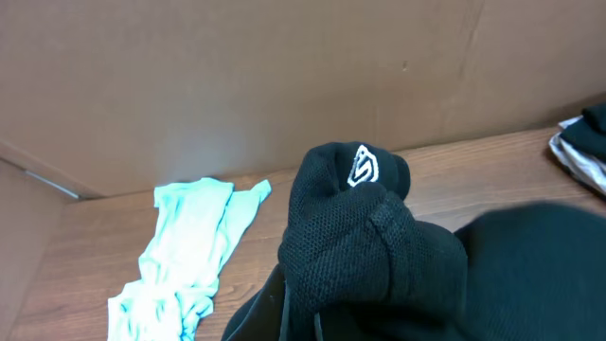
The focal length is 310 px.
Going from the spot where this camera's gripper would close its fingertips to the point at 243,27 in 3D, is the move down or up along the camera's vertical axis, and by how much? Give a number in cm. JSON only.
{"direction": "up", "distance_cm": 21.8}

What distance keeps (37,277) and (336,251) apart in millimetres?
868

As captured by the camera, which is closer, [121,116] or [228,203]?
[121,116]

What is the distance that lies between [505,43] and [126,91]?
58.9cm

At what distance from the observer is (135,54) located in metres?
0.41

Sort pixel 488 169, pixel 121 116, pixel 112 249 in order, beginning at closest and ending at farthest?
pixel 121 116 < pixel 488 169 < pixel 112 249

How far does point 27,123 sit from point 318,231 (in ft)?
2.12

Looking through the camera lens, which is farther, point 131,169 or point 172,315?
point 131,169

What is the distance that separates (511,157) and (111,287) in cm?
87.0

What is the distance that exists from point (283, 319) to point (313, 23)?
400 mm

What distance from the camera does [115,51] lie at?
16.03 inches

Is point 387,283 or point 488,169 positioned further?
point 488,169

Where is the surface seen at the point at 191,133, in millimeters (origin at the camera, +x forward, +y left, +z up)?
(575, 211, 71)

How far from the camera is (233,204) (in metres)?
0.68

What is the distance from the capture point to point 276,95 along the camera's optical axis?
19.94 inches

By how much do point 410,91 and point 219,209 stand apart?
17.85 inches

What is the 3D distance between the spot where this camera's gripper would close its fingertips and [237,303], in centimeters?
53.1

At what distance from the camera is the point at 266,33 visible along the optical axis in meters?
0.41

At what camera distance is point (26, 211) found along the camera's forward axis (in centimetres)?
67.7

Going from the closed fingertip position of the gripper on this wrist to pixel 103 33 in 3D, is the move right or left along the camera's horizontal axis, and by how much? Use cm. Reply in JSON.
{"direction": "left", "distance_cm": 25.3}

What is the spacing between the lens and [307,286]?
3.10 inches

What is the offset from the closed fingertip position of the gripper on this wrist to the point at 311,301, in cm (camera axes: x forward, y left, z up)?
(-1.8, -0.3, 0.1)

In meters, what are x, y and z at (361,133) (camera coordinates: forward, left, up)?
(0.624, -0.115, 0.077)

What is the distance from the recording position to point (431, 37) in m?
0.44

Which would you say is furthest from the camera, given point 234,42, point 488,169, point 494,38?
point 488,169

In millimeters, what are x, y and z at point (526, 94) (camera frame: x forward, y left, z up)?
(576, -421, 146)

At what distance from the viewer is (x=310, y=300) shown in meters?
0.08
